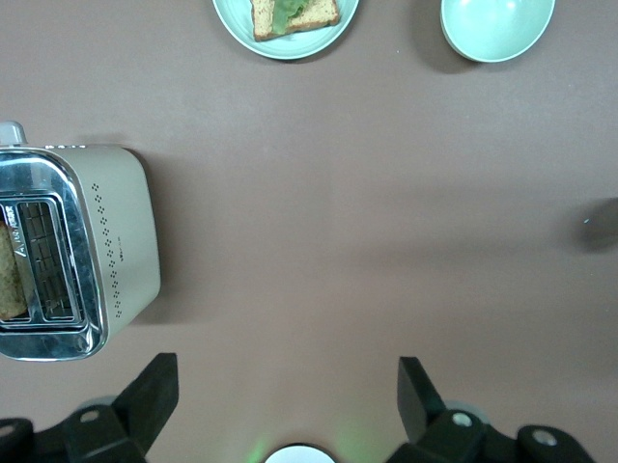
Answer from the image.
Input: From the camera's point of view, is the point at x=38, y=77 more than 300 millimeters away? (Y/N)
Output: Y.
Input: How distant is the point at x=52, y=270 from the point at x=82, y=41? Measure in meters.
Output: Around 0.327 meters, point to point.
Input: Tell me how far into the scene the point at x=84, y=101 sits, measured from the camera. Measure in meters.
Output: Looks like 0.544 meters.
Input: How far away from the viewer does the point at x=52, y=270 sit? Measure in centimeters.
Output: The point at x=52, y=270 sits about 44.3 centimeters away.
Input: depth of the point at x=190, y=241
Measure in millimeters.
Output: The depth is 592 millimeters.
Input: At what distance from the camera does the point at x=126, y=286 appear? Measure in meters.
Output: The camera is 0.486 meters from the point at x=126, y=286.
